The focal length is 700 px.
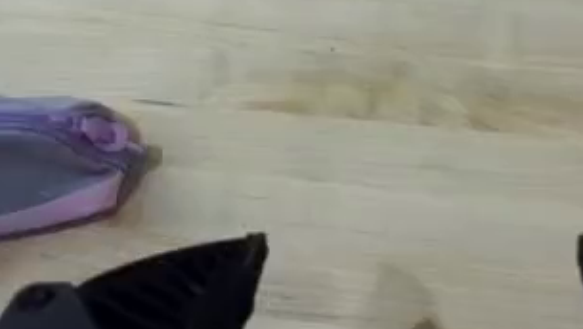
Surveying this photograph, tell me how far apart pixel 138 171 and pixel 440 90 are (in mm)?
210

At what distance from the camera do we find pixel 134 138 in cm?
48.3

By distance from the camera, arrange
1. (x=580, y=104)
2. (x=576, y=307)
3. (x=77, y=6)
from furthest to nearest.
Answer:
(x=77, y=6), (x=580, y=104), (x=576, y=307)

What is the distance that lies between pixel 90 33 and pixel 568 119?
344 millimetres

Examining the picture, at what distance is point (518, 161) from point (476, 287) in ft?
0.286

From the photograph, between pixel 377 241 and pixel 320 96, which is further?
pixel 320 96

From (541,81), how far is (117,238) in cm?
29.8

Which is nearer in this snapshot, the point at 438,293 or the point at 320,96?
the point at 438,293

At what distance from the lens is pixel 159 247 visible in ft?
1.545

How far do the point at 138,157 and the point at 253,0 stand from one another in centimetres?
13.8

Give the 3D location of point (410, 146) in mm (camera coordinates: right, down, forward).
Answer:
(78, -12, 456)

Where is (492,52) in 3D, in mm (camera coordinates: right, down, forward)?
(137, -77, 465)

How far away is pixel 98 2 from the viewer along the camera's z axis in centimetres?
54.8

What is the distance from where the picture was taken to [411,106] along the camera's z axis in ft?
1.525

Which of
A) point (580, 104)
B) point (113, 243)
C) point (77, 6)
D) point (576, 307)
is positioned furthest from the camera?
point (77, 6)

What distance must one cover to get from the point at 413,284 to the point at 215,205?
14.1cm

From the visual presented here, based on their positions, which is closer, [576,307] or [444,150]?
[576,307]

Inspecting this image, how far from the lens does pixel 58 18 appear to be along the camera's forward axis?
55.1cm

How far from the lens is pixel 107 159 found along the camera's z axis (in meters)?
0.459

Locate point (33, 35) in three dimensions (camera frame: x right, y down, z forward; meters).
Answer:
(-0.183, -0.093, 0.550)

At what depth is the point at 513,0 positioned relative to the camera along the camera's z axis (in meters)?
0.475

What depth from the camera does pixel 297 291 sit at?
440mm

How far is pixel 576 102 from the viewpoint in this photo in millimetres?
440
